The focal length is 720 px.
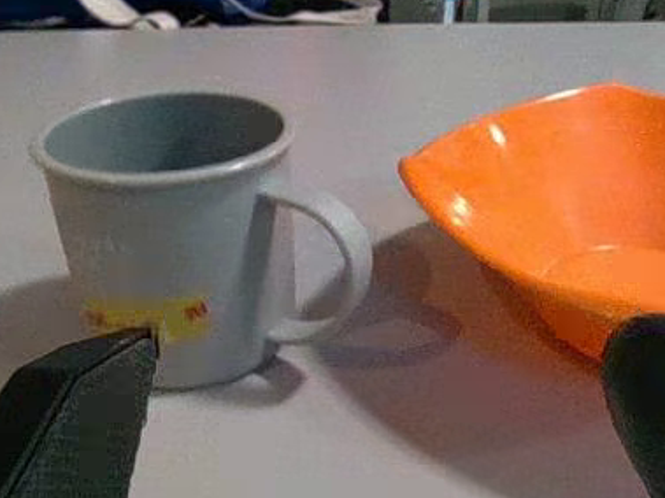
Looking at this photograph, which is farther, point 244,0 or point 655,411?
point 244,0

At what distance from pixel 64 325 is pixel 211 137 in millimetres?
91

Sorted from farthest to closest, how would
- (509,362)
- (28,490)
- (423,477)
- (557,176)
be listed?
(557,176) → (509,362) → (423,477) → (28,490)

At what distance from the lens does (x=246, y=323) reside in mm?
233

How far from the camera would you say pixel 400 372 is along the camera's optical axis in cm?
24.8

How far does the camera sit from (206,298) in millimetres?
221

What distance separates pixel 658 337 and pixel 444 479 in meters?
0.131

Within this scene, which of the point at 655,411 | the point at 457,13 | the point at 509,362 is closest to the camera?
the point at 655,411

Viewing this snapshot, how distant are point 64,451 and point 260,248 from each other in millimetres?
154

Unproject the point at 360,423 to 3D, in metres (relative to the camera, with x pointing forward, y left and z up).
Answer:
(0.226, -0.009, -0.056)

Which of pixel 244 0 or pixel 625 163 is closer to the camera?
pixel 625 163

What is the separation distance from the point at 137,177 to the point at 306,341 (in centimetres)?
7.9

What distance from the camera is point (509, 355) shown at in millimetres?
253

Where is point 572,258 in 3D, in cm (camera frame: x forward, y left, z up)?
(30.5, -10.3, -0.4)

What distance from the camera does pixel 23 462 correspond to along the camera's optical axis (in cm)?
6.5

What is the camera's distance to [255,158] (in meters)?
0.209

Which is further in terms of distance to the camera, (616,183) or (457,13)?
(457,13)

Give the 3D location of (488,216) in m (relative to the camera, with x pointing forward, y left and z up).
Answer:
(0.284, -0.062, 0.013)

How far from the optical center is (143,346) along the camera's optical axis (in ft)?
0.319

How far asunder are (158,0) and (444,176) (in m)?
0.652

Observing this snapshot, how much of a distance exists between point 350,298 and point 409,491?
0.193 feet

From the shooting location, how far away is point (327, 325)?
0.230 meters

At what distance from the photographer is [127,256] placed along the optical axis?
0.693ft
